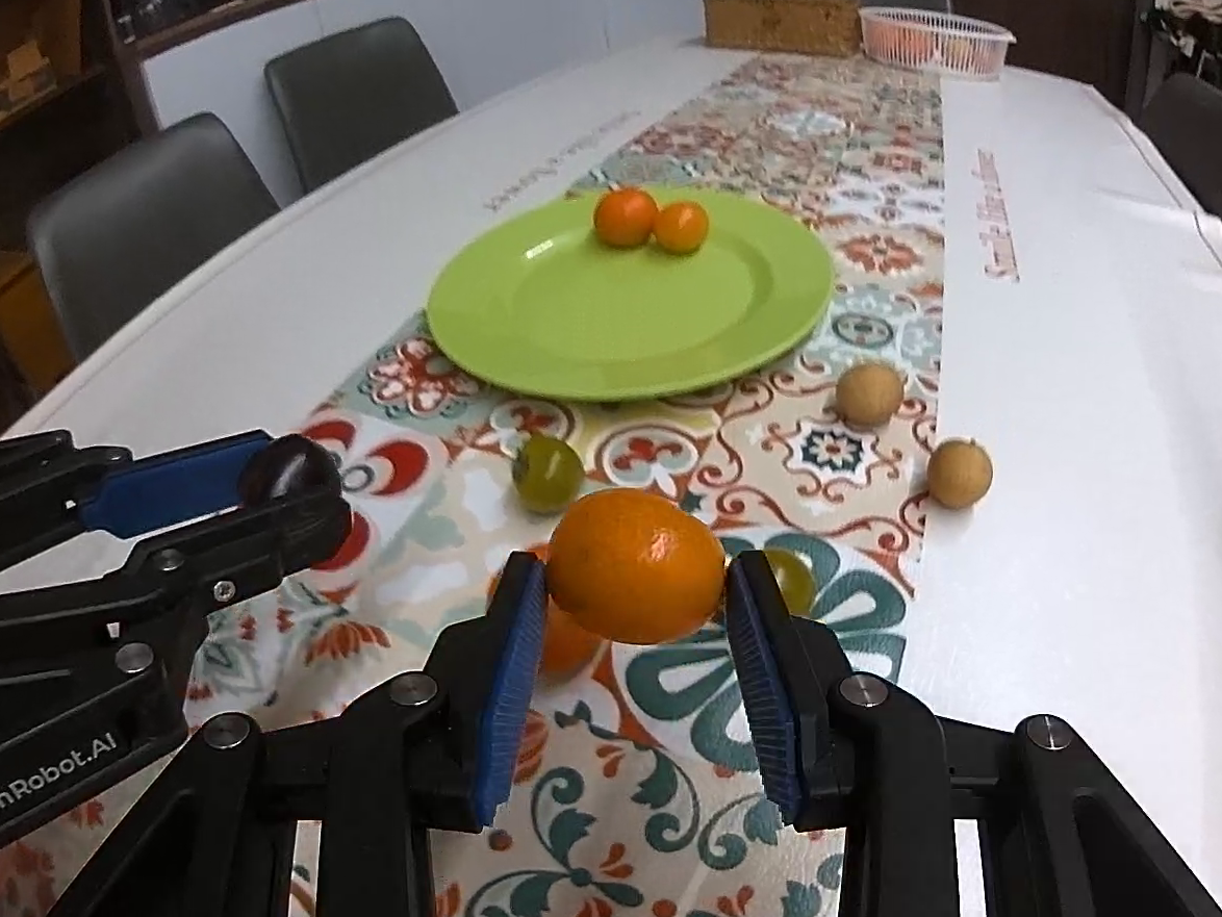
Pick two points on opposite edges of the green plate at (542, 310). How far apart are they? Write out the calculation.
Actual size ≈ 21.4 cm
Opposite edges: (426, 310), (831, 281)
Size in pixels = √((831 − 426)² + (310 − 281)²) = 406 px
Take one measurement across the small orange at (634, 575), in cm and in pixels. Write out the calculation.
Actual size ≈ 2.9 cm
Opposite edges: (624, 641), (648, 492)
Size in pixels = √((648 − 624)² + (641 − 492)²) = 151 px
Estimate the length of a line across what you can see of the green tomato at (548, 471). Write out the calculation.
Actual size ≈ 2.8 cm
Opposite edges: (528, 508), (565, 441)
Size in pixels = √((565 − 528)² + (508 − 441)²) = 77 px
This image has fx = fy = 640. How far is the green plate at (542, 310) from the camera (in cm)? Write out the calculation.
Depth = focal length × actual size ÷ size in pixels = 640 × 21.4 ÷ 406 = 33.7 cm
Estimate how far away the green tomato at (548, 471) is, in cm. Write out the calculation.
Depth = focal length × actual size ÷ size in pixels = 640 × 2.8 ÷ 77 = 23.3 cm
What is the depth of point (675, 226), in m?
0.37
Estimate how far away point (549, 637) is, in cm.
17.5
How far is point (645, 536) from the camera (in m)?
0.11
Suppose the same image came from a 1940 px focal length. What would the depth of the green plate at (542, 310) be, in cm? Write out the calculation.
Depth = focal length × actual size ÷ size in pixels = 1940 × 21.4 ÷ 406 = 102.3 cm
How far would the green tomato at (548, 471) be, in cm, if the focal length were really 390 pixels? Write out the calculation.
Depth = focal length × actual size ÷ size in pixels = 390 × 2.8 ÷ 77 = 14.2 cm
